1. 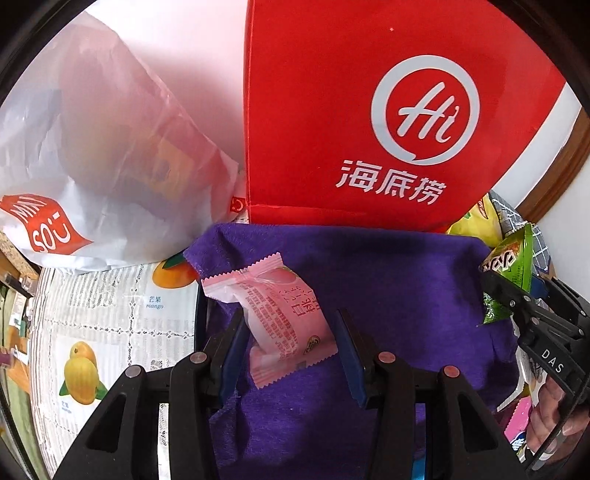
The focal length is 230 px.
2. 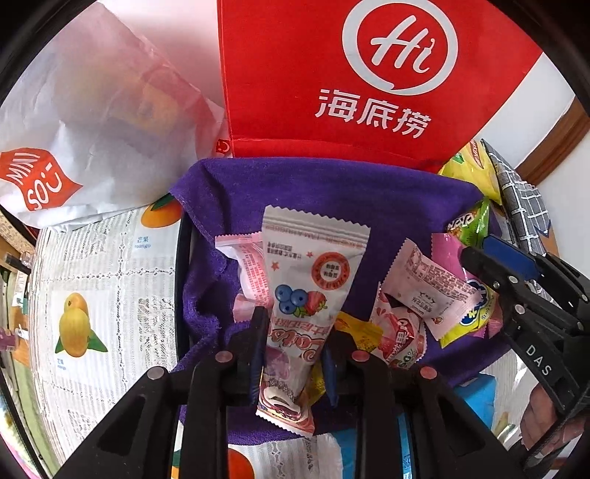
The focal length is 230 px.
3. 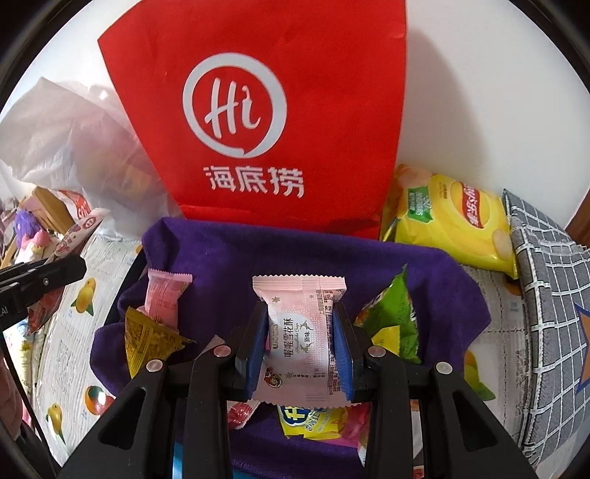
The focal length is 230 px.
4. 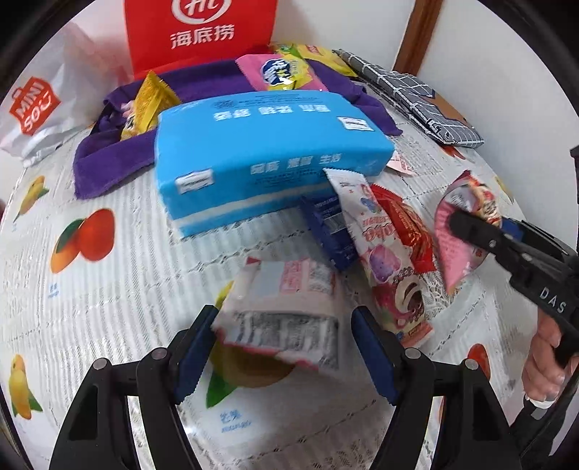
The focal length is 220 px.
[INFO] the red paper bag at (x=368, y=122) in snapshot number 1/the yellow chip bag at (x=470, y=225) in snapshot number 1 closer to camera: the red paper bag
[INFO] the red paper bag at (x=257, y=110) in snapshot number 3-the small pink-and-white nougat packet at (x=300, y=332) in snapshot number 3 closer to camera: the small pink-and-white nougat packet
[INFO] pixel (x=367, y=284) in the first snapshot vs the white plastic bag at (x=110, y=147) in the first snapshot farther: pixel (x=367, y=284) in the first snapshot
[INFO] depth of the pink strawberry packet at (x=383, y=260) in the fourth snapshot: 11 centimetres
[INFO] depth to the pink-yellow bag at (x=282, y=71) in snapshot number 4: 18 centimetres
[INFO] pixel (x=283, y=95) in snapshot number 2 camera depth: 13 centimetres
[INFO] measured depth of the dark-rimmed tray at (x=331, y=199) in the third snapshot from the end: 20 centimetres
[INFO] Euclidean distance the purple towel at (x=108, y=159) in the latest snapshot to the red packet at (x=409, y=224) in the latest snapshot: 24 centimetres
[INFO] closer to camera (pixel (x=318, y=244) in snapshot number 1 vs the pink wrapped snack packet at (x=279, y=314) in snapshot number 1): the pink wrapped snack packet at (x=279, y=314) in snapshot number 1
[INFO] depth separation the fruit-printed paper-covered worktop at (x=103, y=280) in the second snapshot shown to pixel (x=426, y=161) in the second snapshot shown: 3 centimetres
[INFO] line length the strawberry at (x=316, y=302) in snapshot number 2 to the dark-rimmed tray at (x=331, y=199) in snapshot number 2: 14 centimetres
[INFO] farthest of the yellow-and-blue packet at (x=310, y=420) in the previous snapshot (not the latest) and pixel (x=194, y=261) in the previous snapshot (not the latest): pixel (x=194, y=261) in the previous snapshot (not the latest)
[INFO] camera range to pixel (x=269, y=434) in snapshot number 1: 13 centimetres
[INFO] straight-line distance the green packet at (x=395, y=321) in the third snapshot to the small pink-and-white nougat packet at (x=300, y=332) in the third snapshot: 7 centimetres
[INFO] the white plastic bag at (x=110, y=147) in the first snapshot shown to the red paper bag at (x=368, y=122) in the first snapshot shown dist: 15 centimetres
